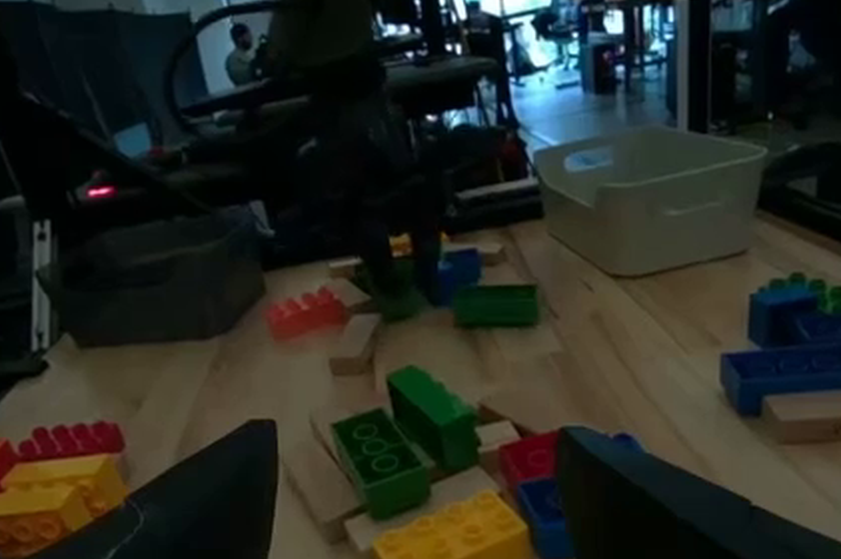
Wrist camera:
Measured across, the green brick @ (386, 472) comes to 3.3 cm.
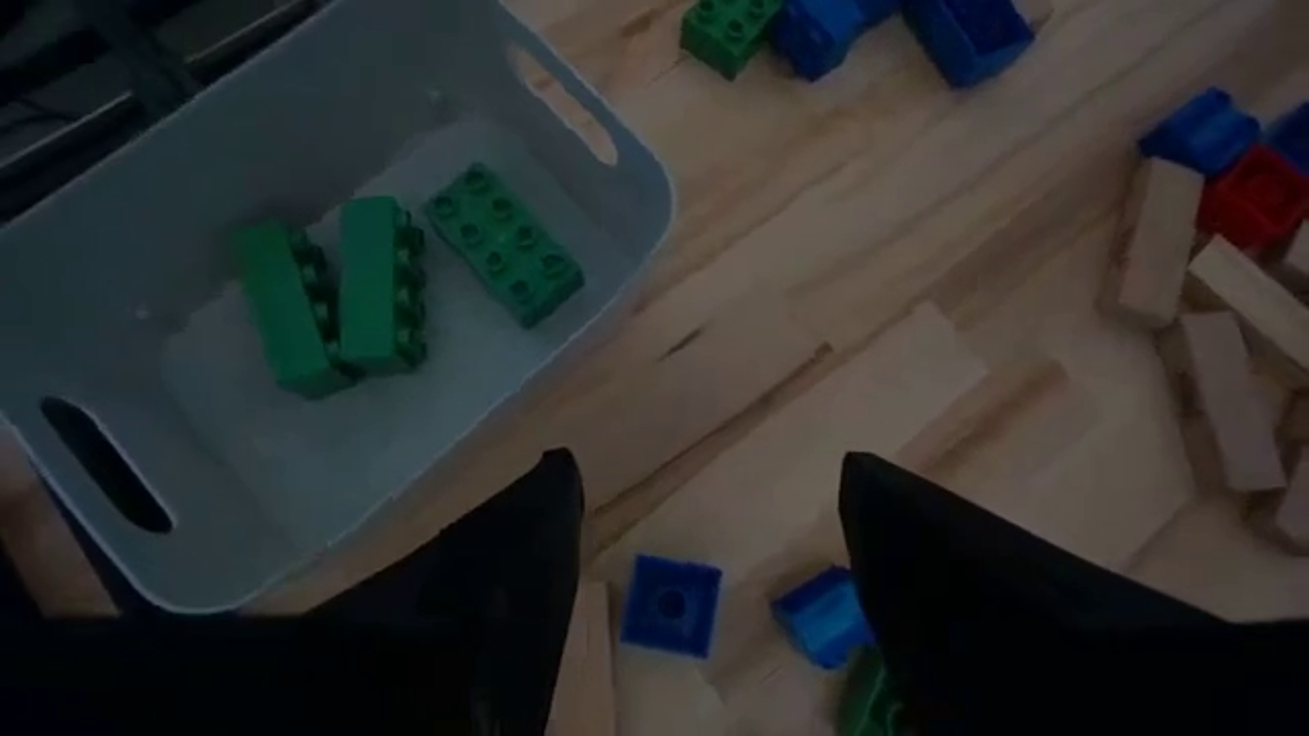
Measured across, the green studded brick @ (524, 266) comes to 3.1 cm.
